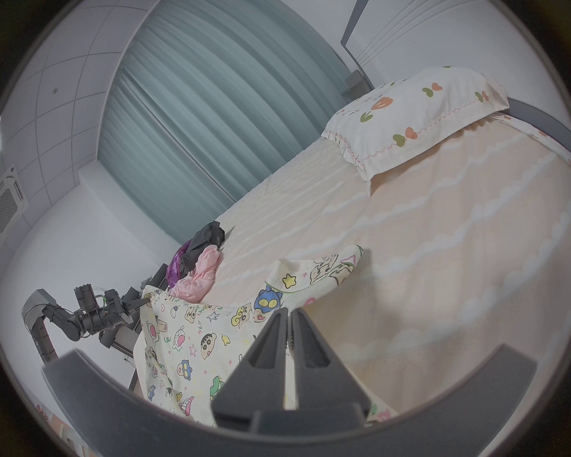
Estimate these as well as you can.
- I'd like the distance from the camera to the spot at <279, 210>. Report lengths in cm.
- 46.5 cm
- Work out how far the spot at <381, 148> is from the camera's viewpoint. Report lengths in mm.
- 208 mm
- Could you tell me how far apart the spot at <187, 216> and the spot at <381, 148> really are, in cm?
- 240.9 cm
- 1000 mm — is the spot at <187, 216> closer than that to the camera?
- No
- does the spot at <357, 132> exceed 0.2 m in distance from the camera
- Yes
